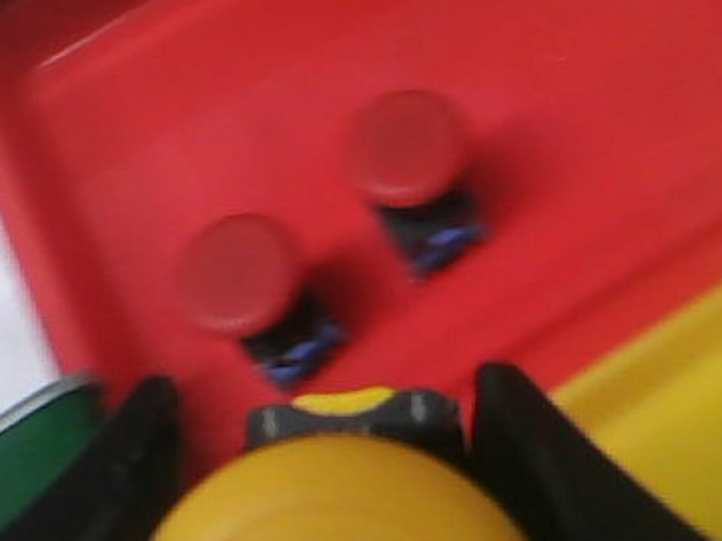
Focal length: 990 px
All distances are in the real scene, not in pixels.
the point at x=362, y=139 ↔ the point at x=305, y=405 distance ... 7.8 in
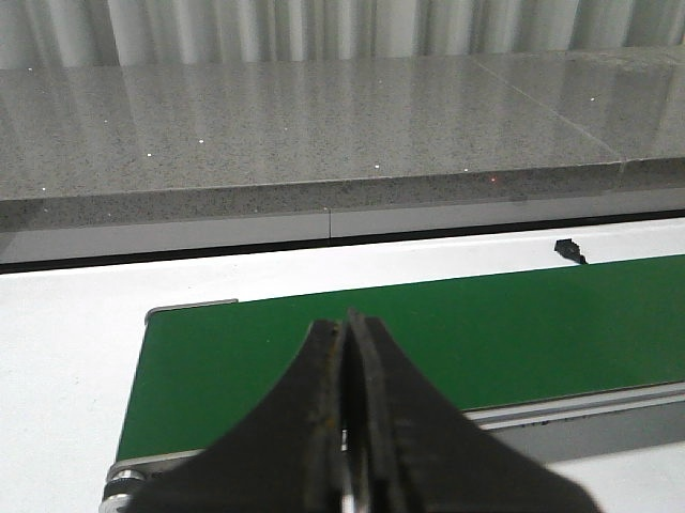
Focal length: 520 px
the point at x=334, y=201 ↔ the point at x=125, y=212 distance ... 9.7 in
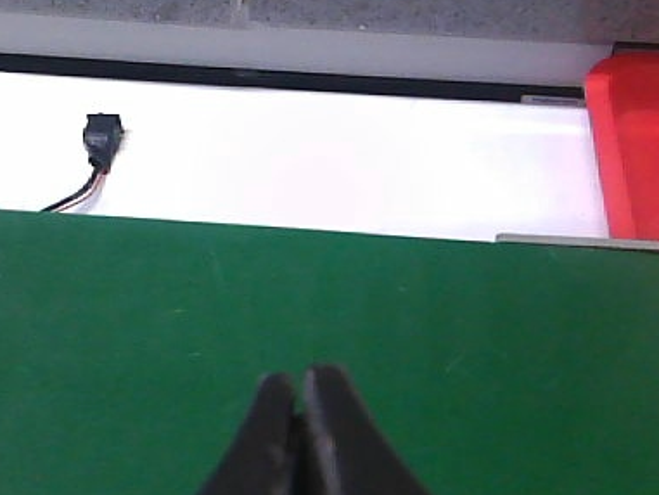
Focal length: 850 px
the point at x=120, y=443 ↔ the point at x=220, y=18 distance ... 10.9 in
